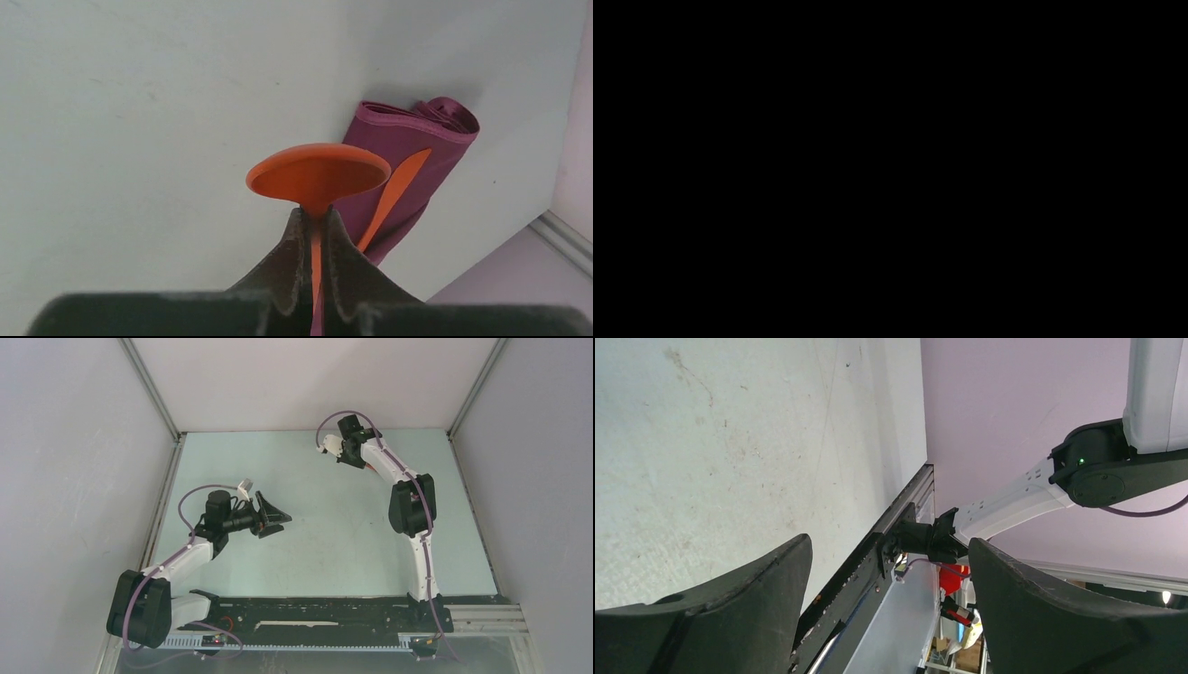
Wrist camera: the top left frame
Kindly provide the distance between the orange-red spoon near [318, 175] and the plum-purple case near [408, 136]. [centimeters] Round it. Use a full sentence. distance from the orange-red spoon near [318, 175] to the plum-purple case near [408, 136] is roughly 14 cm
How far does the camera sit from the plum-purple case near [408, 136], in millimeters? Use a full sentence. From the viewpoint of this photo, the plum-purple case near [408, 136] is 242 mm away.
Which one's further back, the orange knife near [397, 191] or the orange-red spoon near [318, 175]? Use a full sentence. Checking the orange knife near [397, 191] against the orange-red spoon near [318, 175], the farther from the camera turns out to be the orange knife.
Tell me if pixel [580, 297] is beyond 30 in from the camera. no
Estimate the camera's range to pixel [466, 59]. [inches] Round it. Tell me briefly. Along the camera's viewing axis, pixel [466, 59] is 10 in out.
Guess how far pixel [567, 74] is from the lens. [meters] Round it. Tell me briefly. The camera is separated from pixel [567, 74] by 0.32 m.
